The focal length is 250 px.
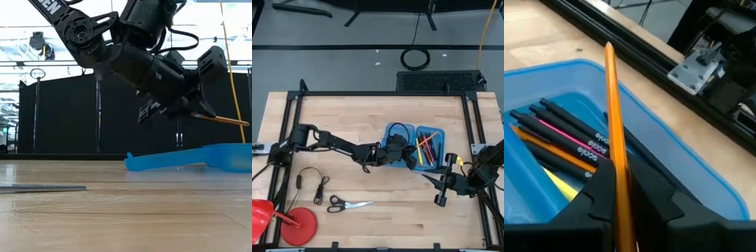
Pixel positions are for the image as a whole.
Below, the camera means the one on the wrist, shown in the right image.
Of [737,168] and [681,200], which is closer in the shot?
[681,200]

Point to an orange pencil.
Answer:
[614, 123]

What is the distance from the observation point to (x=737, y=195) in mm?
234

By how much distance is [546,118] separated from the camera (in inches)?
8.79

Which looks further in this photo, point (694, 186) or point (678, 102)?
point (678, 102)

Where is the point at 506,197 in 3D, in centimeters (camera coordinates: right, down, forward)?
(-8.6, 5.0, 16.2)

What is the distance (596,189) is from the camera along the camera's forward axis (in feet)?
0.249

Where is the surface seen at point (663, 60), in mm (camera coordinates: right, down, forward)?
(57, -117, 452)

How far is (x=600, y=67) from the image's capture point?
287 millimetres

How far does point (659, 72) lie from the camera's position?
404 millimetres

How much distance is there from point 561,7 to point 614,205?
1.480 feet

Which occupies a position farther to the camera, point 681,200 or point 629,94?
point 629,94

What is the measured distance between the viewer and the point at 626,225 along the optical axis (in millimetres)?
82

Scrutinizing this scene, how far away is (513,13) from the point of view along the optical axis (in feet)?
1.211

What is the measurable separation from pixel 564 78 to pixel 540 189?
152 mm

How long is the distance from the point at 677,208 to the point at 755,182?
313 mm

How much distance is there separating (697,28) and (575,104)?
54.5 centimetres

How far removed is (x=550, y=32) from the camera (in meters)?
0.379
